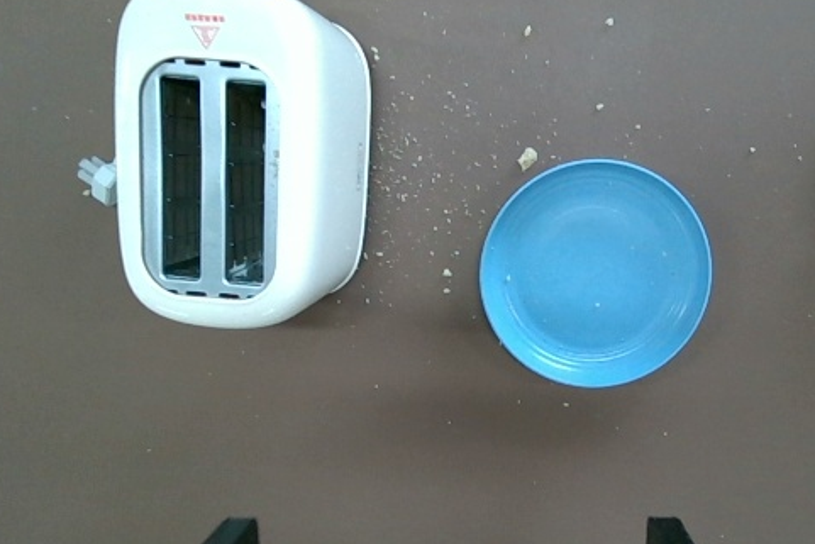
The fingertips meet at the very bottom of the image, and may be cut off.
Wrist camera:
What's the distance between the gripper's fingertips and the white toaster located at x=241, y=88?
34.7 centimeters.
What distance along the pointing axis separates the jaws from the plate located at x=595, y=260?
41.6 centimeters.
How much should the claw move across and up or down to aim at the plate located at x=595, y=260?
Right by 9.6 centimeters; up by 4.6 centimeters.
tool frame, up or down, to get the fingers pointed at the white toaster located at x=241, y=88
Up.
